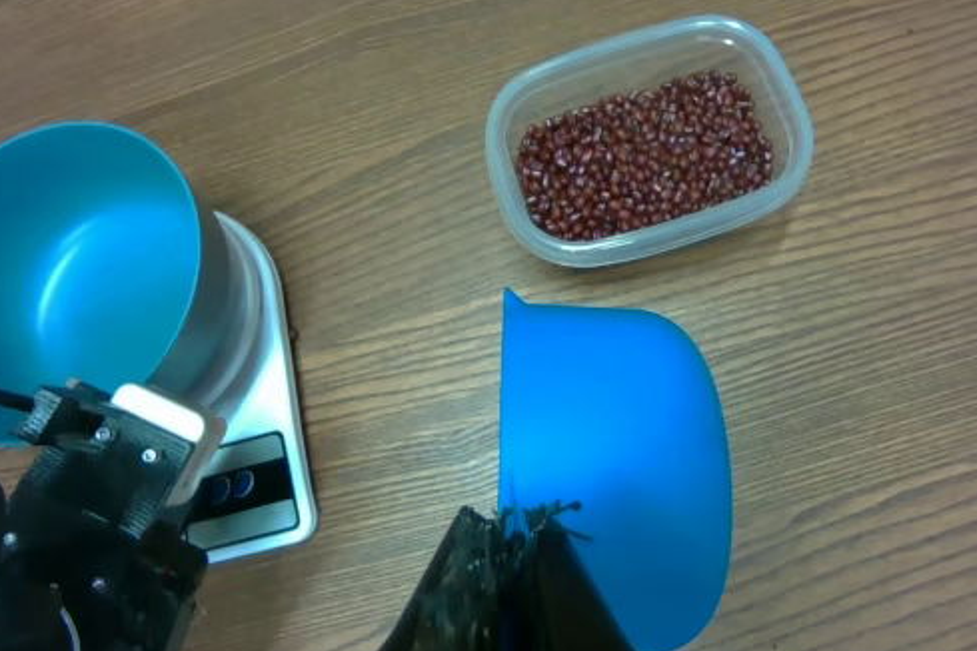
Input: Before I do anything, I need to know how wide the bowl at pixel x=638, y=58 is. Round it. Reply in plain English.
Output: Probably around 6 in.
